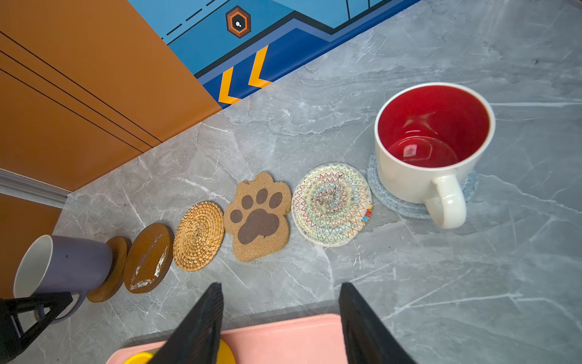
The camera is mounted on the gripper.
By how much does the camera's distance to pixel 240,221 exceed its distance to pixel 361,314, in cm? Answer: The gap is 24.0 centimetres.
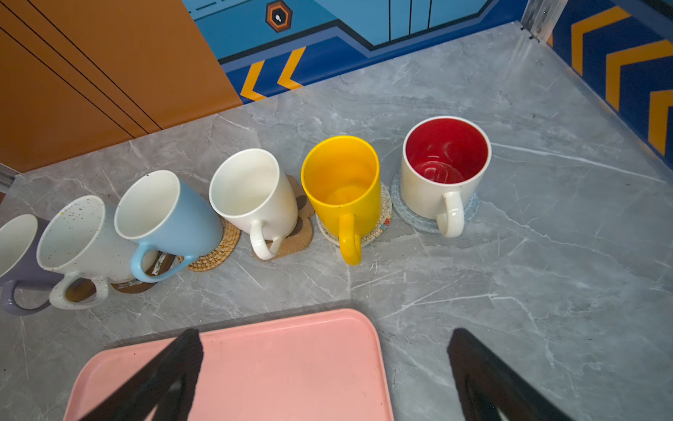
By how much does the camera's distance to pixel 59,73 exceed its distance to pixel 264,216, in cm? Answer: The gap is 15.9 centimetres.
